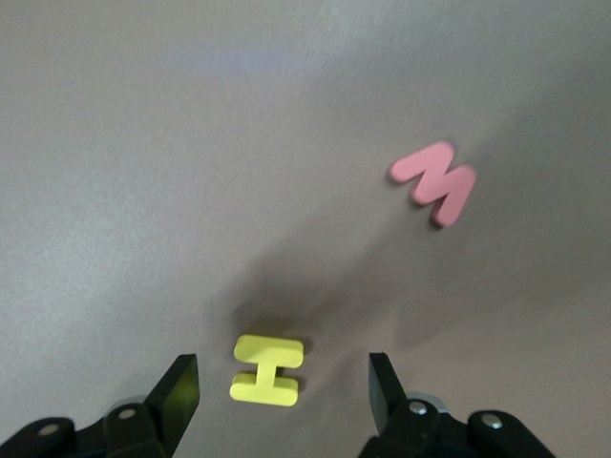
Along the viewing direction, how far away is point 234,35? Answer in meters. approx. 0.148 meters
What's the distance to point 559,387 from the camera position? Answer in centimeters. approx. 18.2 centimeters
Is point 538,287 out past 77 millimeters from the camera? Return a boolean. true
